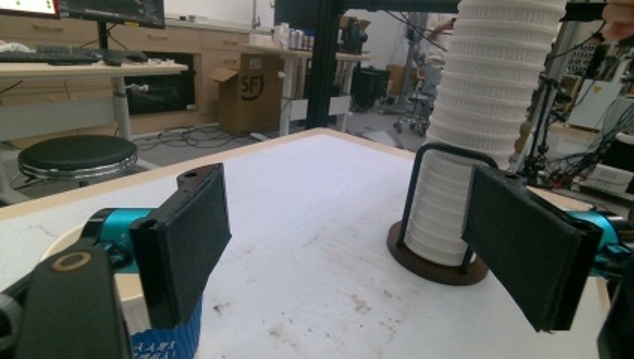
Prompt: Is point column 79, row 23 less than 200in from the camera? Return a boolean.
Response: true

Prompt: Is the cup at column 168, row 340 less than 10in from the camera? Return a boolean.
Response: true

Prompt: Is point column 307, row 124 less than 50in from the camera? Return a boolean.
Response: false

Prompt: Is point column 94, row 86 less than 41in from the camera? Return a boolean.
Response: false

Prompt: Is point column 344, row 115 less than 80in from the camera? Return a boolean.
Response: false

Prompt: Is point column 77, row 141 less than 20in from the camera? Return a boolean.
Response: false

